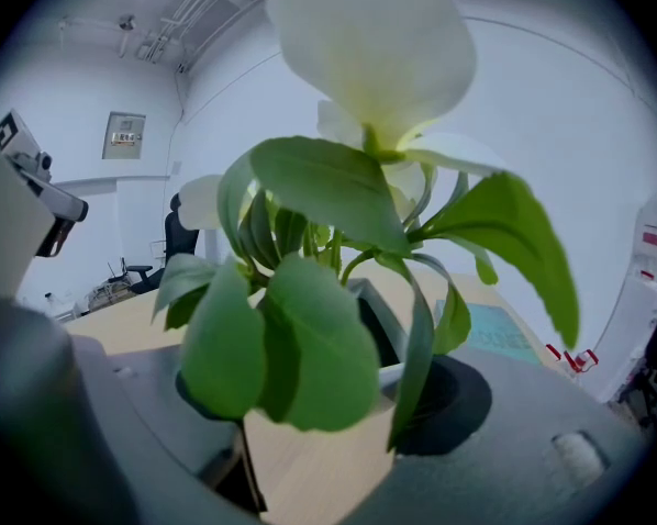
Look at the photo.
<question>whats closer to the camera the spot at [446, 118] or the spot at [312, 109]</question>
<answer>The spot at [446, 118].</answer>
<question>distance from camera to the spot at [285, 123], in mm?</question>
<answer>732 mm.</answer>
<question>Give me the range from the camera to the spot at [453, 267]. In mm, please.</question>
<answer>600 mm.</answer>
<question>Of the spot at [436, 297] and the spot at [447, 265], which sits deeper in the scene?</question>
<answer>The spot at [447, 265].</answer>
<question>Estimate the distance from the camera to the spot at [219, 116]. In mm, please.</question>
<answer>921 mm.</answer>
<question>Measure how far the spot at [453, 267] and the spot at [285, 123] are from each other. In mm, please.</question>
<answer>1105 mm.</answer>
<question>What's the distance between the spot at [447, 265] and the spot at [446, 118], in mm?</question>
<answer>607 mm.</answer>
